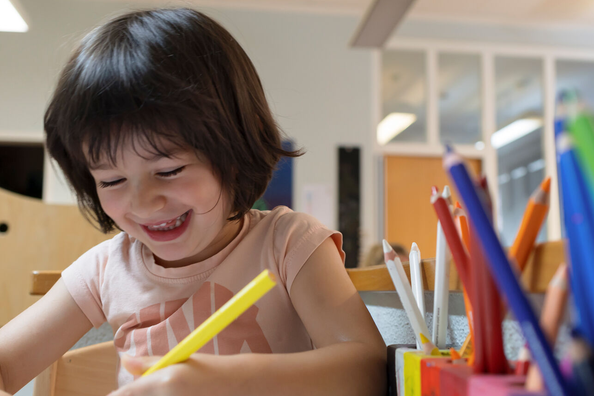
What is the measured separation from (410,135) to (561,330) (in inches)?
149

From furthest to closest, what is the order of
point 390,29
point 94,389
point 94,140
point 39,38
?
point 39,38, point 390,29, point 94,389, point 94,140

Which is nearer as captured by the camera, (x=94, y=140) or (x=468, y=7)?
(x=94, y=140)

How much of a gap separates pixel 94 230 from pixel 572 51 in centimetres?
348

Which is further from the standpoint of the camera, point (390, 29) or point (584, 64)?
point (584, 64)

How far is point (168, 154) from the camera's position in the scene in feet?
1.98

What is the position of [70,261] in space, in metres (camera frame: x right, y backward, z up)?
(-0.76, -2.09, -0.22)

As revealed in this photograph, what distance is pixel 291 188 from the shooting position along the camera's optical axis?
3.77 m

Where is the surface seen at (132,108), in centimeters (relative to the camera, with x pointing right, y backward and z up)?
(-16, -60, 9)

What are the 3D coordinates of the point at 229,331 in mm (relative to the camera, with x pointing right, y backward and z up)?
(-75, -676, -149)

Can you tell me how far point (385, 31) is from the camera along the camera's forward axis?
3034 millimetres

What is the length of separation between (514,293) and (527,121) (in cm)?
414

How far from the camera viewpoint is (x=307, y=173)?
149 inches

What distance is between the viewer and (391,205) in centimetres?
385

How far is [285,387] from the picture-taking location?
0.45 meters

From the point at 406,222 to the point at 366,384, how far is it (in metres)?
3.43

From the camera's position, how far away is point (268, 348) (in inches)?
26.1

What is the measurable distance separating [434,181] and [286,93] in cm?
112

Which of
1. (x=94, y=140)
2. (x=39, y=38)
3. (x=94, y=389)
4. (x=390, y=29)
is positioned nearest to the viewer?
(x=94, y=140)

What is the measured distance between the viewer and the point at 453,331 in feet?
1.73

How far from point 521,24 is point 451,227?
420cm

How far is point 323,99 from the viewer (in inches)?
152

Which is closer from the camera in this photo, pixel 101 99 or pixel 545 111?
pixel 101 99
